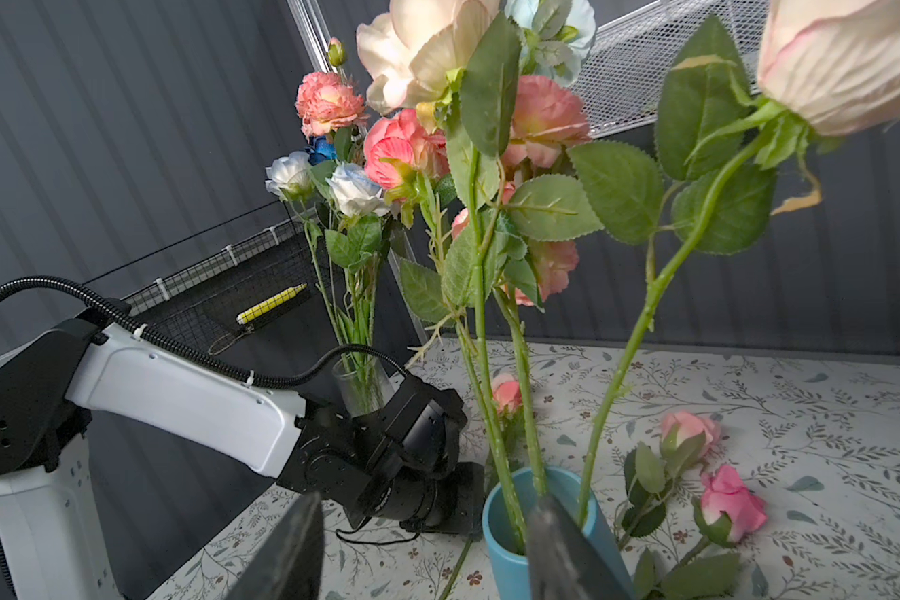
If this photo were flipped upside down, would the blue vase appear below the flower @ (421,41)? no
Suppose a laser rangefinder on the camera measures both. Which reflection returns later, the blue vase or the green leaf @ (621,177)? the blue vase
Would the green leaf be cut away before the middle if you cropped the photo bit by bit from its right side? yes
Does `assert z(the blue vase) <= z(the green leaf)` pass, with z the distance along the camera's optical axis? no
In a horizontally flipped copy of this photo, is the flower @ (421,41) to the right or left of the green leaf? right
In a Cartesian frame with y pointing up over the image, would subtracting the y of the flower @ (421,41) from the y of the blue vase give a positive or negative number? negative
